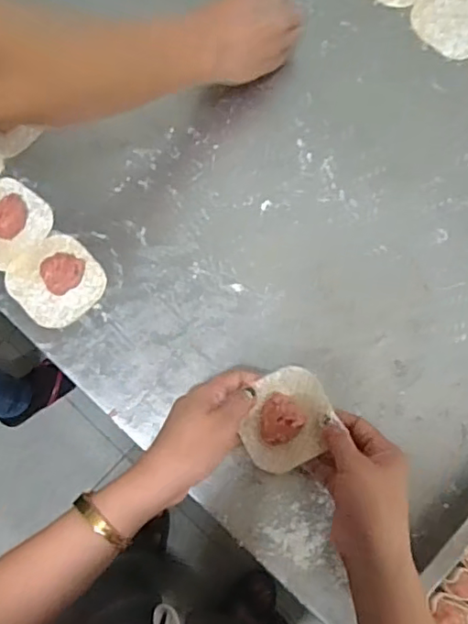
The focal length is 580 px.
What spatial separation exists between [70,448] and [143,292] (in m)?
0.946

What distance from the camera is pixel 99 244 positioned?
0.545m

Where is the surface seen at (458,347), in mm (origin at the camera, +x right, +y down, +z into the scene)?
(198, 36, 539)

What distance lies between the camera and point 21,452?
4.355ft

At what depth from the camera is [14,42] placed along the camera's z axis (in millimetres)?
357

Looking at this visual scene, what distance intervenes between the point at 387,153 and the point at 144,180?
235 millimetres

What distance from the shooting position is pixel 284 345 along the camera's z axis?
52.7 centimetres

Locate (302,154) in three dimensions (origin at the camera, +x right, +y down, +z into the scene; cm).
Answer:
(6.2, -14.8, 58.4)

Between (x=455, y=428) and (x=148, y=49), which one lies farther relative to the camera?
(x=455, y=428)

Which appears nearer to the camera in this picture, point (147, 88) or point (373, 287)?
point (147, 88)

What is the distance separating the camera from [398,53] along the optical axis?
2.032 feet

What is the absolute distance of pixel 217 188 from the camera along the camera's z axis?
568 millimetres

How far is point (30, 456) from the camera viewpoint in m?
1.334

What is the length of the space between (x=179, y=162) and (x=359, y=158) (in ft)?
0.564

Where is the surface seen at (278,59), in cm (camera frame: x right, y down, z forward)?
(3.8, -23.5, 58.3)

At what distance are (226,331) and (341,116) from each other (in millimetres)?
242

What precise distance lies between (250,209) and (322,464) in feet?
0.807

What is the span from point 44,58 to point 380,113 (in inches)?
13.47

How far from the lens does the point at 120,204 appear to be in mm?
560

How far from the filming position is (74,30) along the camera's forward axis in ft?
1.296

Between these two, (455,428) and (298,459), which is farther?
(455,428)
